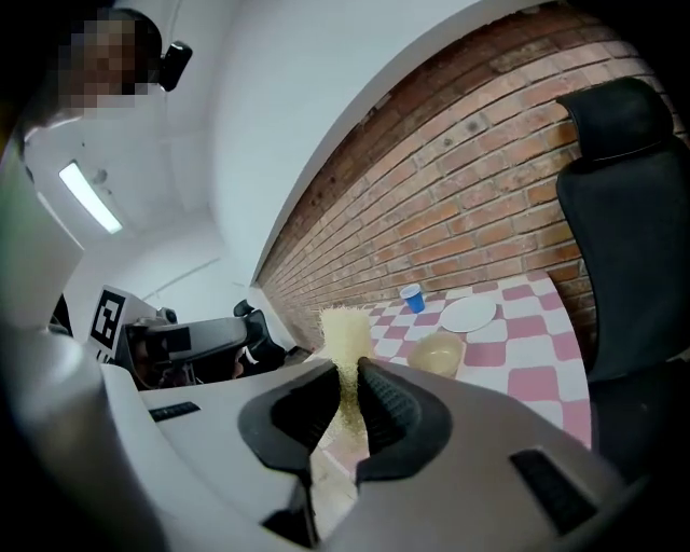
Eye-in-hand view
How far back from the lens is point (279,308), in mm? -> Approximately 2415 mm
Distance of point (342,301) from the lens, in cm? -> Approximately 109.7 cm
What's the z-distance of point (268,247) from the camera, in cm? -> Approximately 135.5 cm
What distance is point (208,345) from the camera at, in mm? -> Approximately 114 mm
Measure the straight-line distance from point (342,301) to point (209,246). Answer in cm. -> Approximately 288.7 cm
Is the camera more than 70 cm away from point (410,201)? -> No
